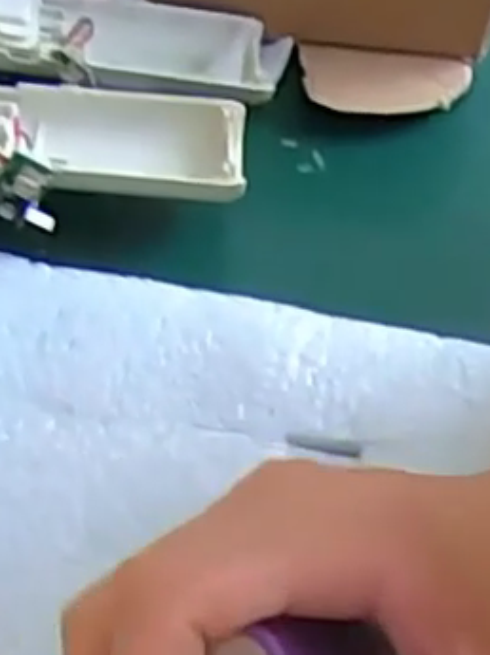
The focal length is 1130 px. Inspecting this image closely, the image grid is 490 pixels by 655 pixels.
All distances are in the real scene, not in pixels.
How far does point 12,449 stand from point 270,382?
74 millimetres

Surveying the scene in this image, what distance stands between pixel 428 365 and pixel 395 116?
0.426 ft

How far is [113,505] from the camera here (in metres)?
0.282

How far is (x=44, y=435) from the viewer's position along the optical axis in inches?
11.66

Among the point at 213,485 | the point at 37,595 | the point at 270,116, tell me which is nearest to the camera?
the point at 37,595

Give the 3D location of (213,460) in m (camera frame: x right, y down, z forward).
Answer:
(-0.008, 0.035, 0.297)

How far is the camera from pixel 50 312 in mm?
327

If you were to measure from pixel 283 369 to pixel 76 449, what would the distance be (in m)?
0.064

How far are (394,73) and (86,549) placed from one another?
0.245 metres

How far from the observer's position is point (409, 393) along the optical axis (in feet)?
1.056

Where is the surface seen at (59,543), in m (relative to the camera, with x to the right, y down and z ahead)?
(-0.045, 0.053, 0.273)

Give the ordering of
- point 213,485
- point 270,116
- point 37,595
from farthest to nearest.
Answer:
point 270,116, point 213,485, point 37,595

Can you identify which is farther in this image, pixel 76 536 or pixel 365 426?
pixel 365 426

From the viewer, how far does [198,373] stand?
31.5cm

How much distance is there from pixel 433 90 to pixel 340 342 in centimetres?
14.9

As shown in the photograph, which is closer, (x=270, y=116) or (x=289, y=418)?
(x=289, y=418)

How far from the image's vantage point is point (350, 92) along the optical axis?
0.429m

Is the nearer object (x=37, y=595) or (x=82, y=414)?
(x=37, y=595)

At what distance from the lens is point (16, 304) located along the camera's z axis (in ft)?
1.076

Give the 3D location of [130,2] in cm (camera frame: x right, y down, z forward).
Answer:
(-4.4, -12.1, 43.2)

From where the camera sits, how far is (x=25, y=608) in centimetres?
25.6

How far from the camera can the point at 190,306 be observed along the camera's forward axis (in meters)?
0.331

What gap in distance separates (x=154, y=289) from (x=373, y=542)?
159 mm
